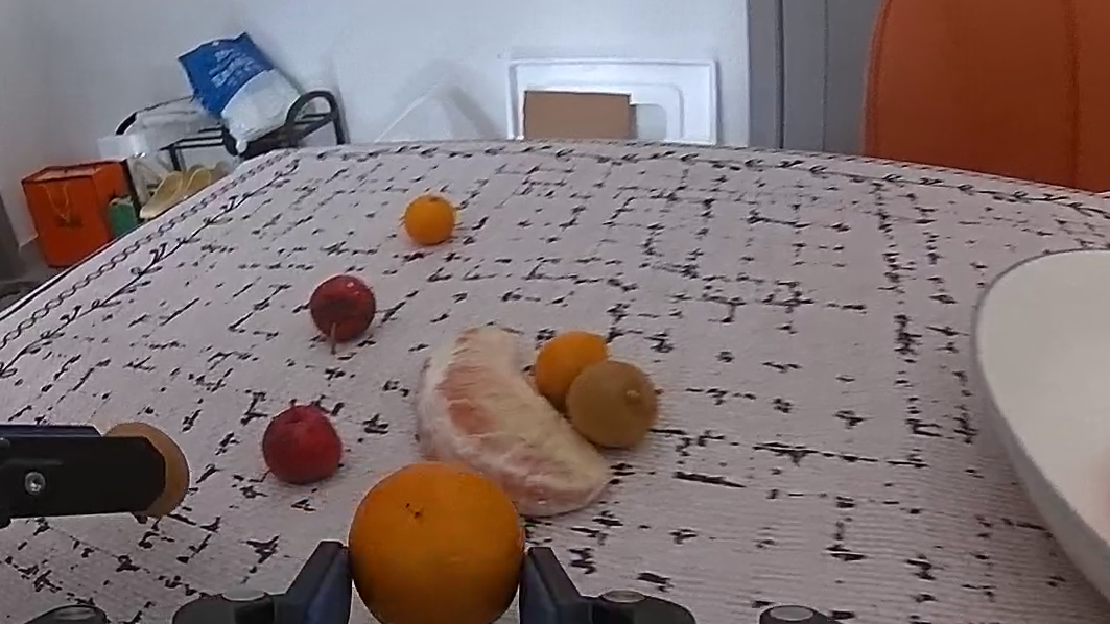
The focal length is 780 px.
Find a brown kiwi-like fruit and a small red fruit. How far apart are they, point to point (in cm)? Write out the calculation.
Brown kiwi-like fruit: pixel (612, 404), depth: about 22.6 cm
Small red fruit: pixel (299, 446), depth: about 23.6 cm
Gap across the image: about 9.5 cm
Depth gap = 23.6 - 22.6 = 1.0 cm
Distance = sqrt(gap across the image^2 + depth gap^2) = sqrt(9.5^2 + 1.0^2) = 9.6 cm
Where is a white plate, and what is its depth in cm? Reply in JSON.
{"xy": [1082, 338], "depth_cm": 20.5}
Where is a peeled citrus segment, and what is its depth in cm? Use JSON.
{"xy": [483, 417], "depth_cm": 22.7}
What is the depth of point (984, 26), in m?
0.506
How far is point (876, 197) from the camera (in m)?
0.360
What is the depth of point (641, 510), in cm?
21.0
